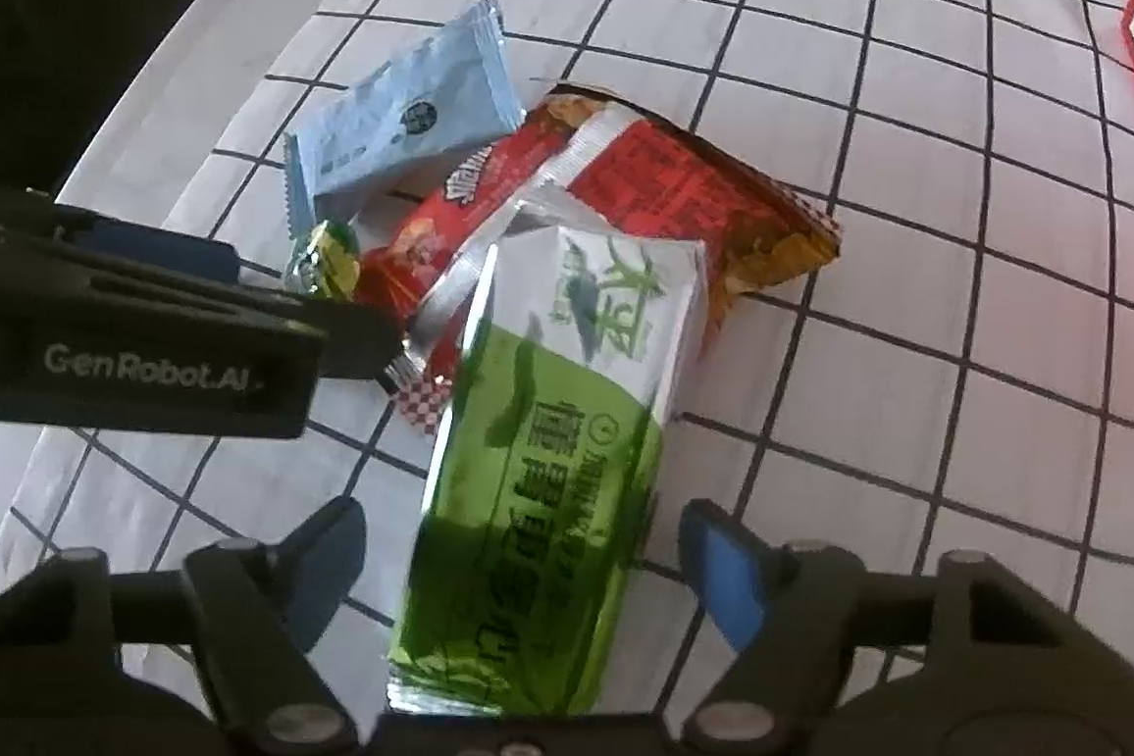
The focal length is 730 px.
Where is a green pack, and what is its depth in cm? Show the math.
Location: (554, 479)
Endpoints: (436, 446), (650, 503)
Size in pixels = sqrt((650 - 436)**2 + (503 - 446)**2) = 221 px
True size ~ 4.6 cm
Distance from the camera = focal length * true size / size in pixels = 730 * 4.6 / 221 = 15.2 cm
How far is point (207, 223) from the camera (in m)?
0.239
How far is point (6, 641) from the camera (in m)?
0.062
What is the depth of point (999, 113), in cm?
19.8
